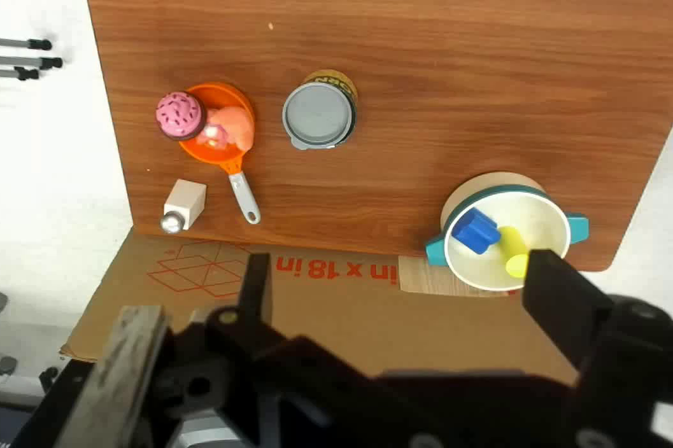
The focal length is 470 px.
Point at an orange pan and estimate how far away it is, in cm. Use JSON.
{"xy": [221, 94], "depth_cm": 48.3}
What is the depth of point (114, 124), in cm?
53.8
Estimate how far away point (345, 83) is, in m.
0.464
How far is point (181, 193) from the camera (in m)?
0.539
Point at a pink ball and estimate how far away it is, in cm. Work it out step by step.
Position in the image: (177, 115)
Edges: (170, 93), (192, 138)
Apparent size = sqrt((192 - 170)**2 + (138 - 93)**2) = 50 px
Physical size ~ 4.7 cm
Depth = focal length * physical size / apparent size = 470 * 4.7 / 50 = 44.2 cm
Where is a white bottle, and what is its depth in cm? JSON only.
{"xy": [190, 198], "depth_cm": 53.1}
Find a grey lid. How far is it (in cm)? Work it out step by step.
Position in the image: (317, 114)
Edges: (283, 115), (352, 115)
Apparent size = 352 - 283 = 69 px
Physical size ~ 6.6 cm
Depth = focal length * physical size / apparent size = 470 * 6.6 / 69 = 45.0 cm
